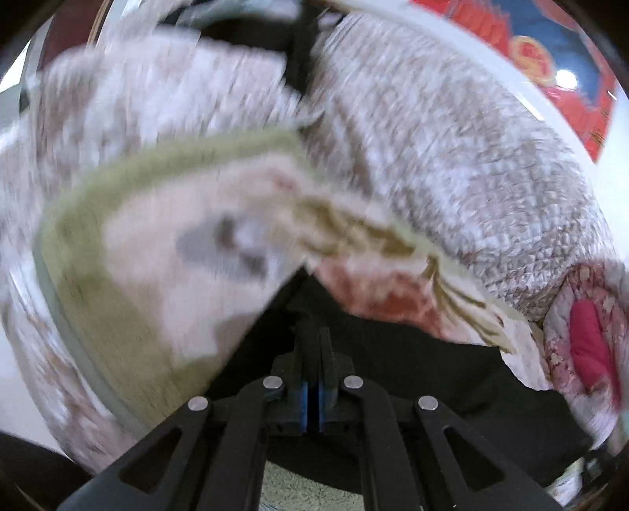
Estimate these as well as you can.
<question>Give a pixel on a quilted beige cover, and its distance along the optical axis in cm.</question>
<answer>452,177, 44 cm</answer>
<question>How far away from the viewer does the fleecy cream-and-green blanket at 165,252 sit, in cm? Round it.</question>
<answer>roughly 16 cm</answer>
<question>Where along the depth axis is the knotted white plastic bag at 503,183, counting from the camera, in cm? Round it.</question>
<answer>No knotted white plastic bag in view, so I can't say.</answer>
